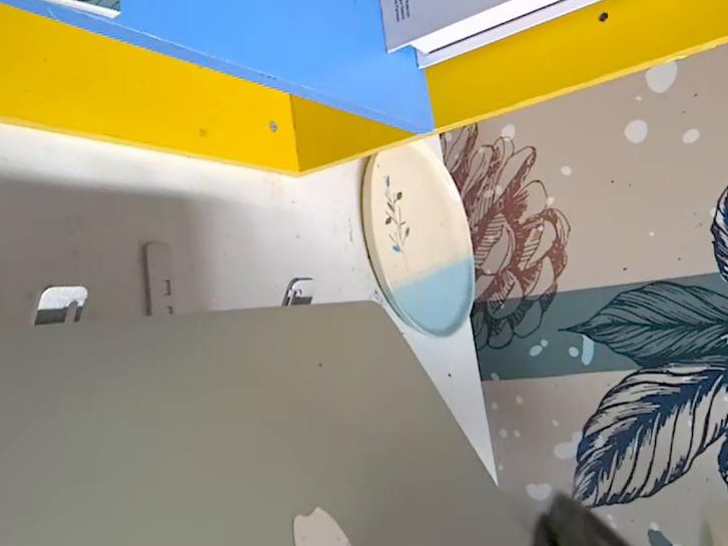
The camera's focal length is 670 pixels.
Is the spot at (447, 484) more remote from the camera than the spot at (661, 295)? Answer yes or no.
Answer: no
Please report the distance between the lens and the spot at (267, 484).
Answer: about 287mm
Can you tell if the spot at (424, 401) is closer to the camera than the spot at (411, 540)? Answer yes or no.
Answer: no
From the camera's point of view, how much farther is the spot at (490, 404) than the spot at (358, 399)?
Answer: about 547mm
